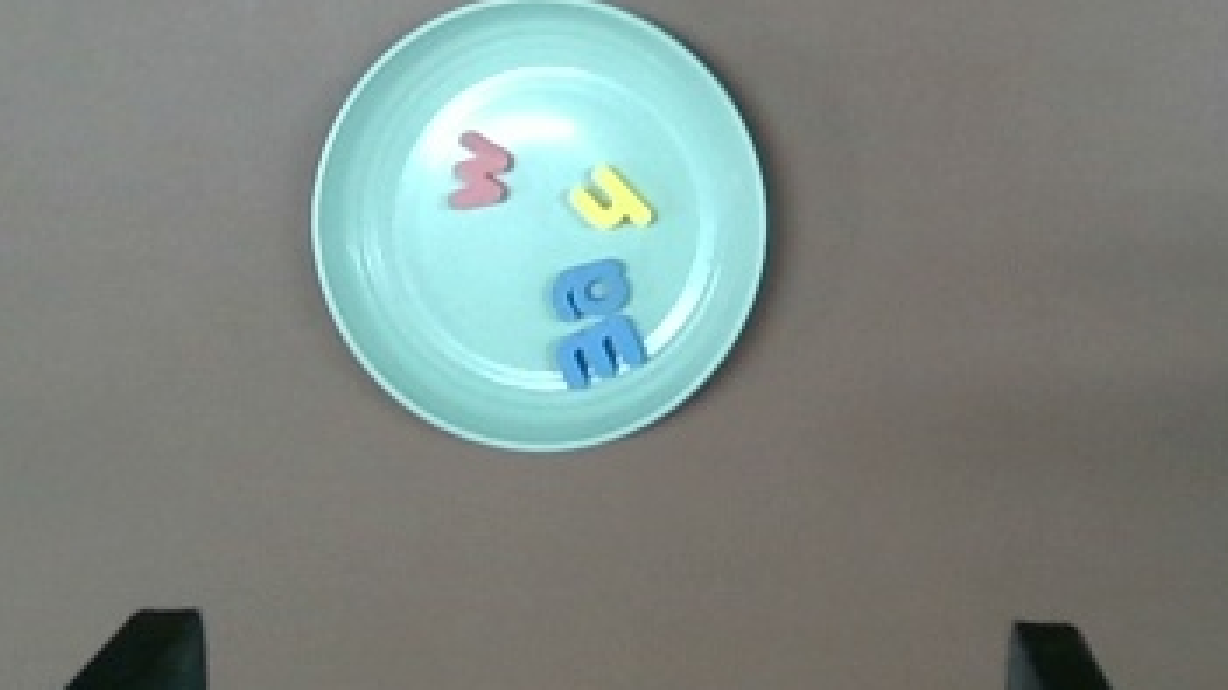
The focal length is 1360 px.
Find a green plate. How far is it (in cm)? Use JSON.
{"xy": [533, 299], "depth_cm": 61.2}
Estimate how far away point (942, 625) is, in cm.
61.5
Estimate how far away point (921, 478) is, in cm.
61.3
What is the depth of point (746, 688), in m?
0.620
